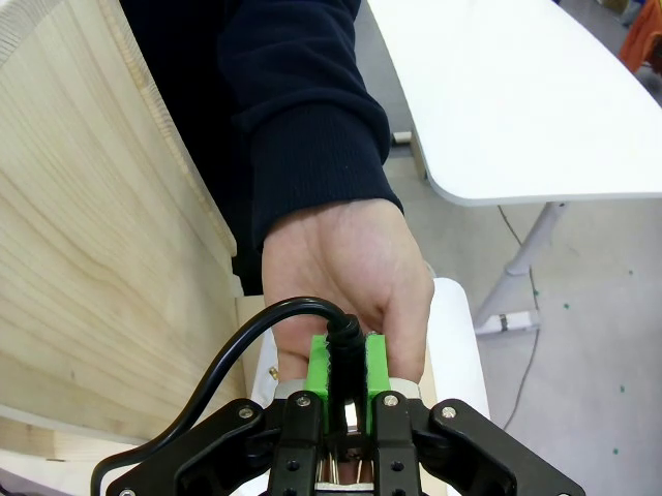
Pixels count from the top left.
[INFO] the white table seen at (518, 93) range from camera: 552 mm
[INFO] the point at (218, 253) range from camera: 314 mm
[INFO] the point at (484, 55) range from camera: 621 mm
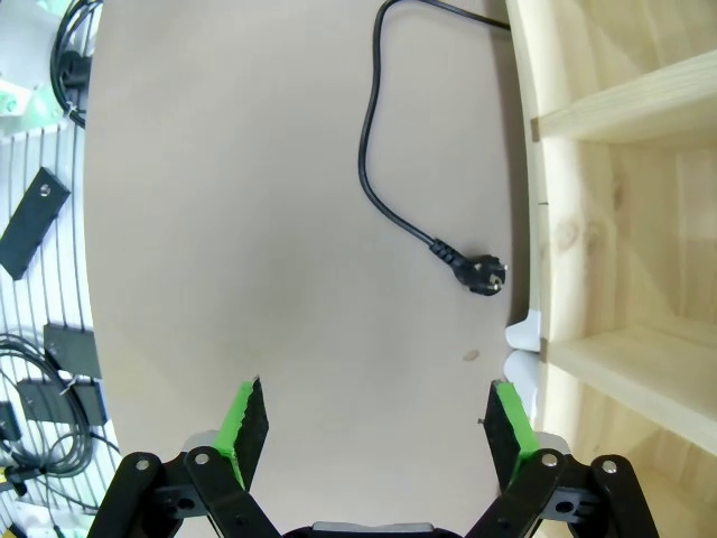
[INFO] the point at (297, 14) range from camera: 315 mm
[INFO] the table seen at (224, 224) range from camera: 329 mm
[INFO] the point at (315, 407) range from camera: 359 mm
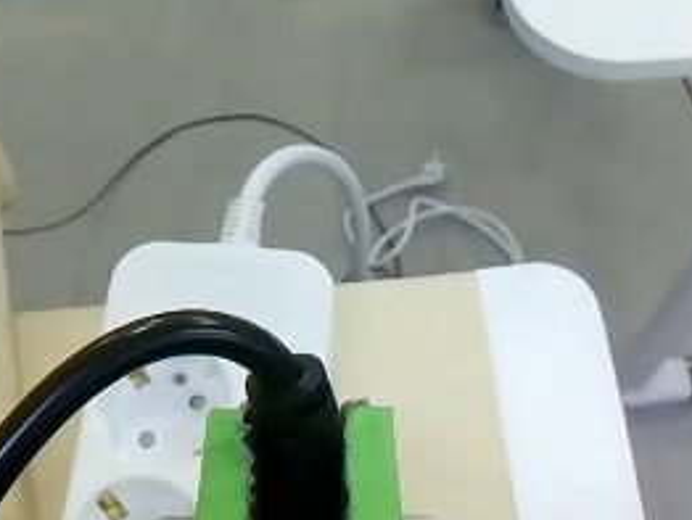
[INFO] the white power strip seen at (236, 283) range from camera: 278 mm
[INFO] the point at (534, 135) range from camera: 1501 mm
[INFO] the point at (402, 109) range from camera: 1529 mm
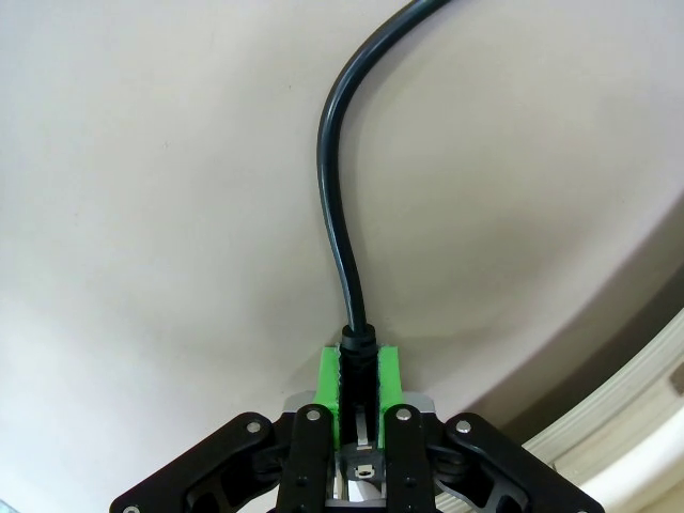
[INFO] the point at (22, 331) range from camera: 164 mm
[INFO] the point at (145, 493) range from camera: 70 mm
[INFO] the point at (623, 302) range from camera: 139 mm
